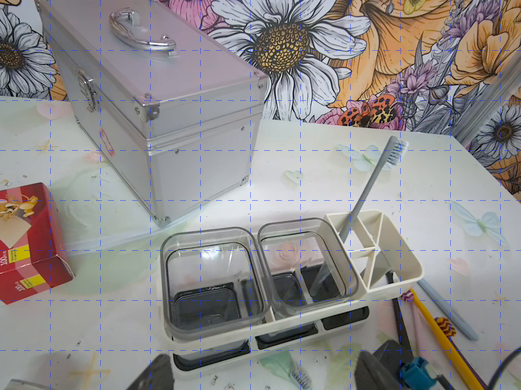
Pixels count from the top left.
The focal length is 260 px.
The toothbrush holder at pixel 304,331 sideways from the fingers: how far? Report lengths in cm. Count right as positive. 4.2
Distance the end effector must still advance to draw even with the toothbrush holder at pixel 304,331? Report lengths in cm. 13.7
